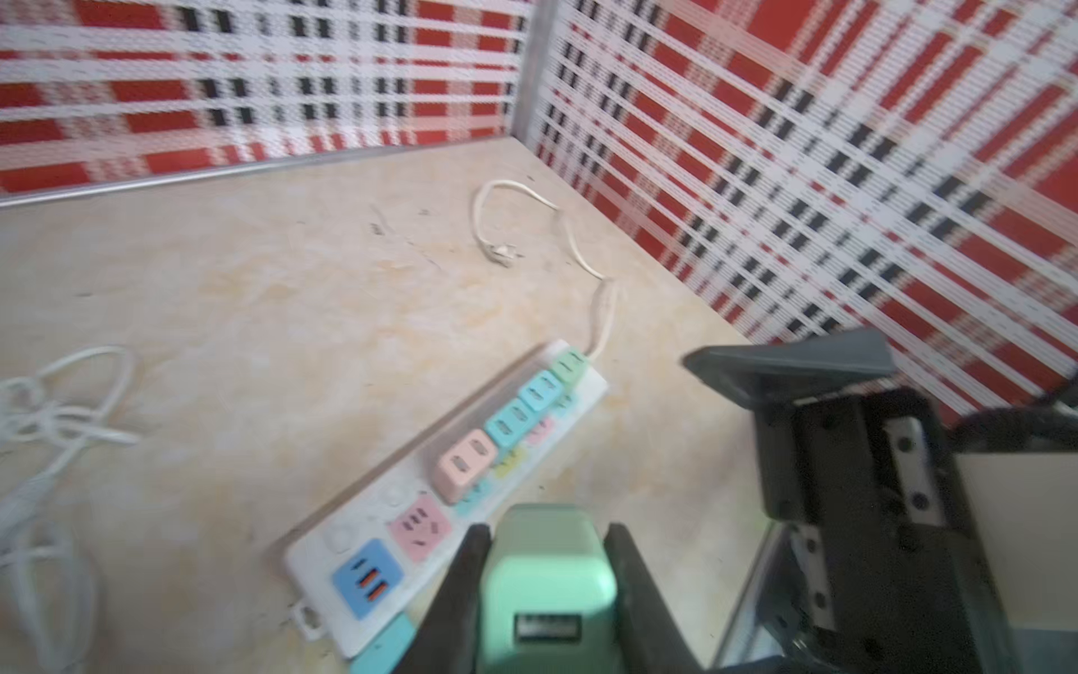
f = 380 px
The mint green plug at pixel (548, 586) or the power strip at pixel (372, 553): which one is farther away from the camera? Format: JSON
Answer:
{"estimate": "power strip"}
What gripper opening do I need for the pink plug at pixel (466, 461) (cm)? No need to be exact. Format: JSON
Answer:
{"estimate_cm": 3}
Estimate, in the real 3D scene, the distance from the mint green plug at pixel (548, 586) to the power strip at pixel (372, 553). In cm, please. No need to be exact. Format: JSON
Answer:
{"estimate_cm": 24}
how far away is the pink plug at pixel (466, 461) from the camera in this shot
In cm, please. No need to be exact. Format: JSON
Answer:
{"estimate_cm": 27}
